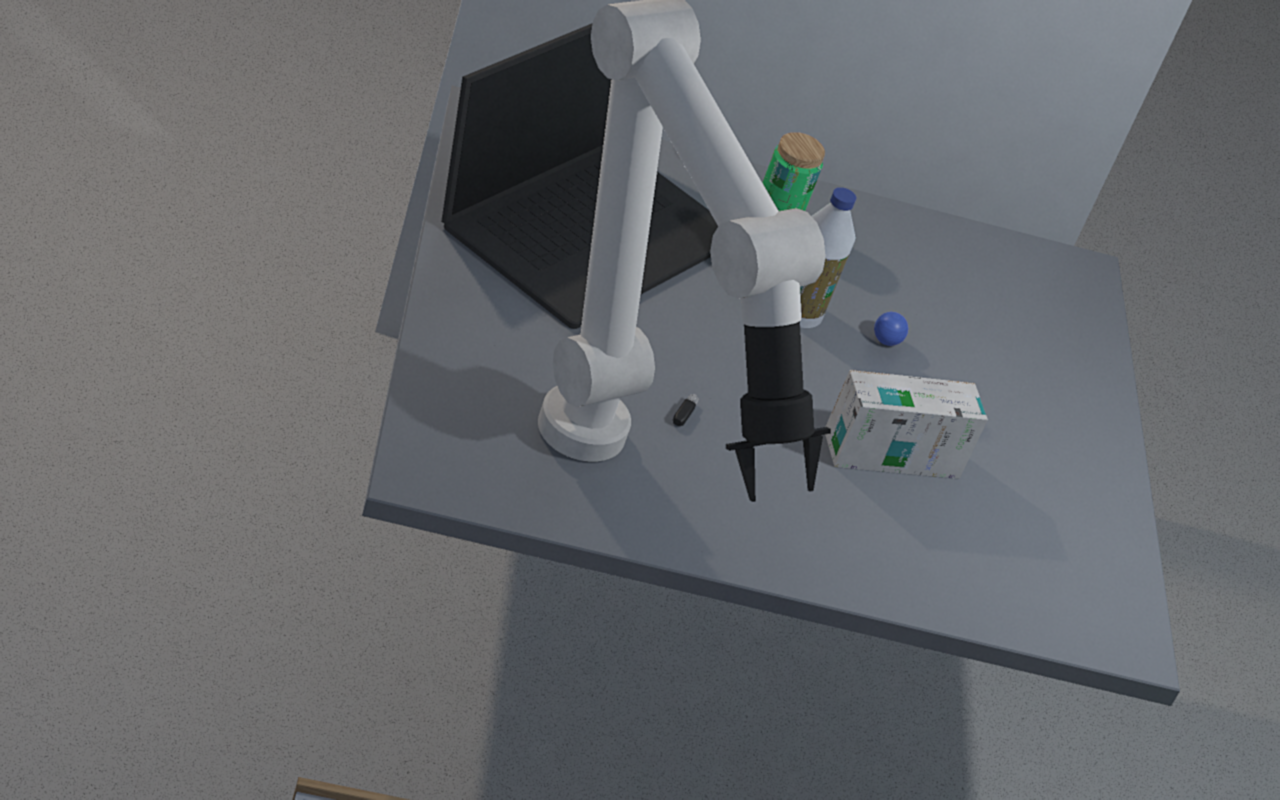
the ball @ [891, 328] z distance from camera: 10.6 feet.
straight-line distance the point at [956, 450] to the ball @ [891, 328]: 0.8 feet.
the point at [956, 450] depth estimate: 10.0 feet.
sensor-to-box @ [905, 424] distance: 9.9 feet.
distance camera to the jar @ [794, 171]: 10.8 feet.
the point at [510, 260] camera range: 10.3 feet.
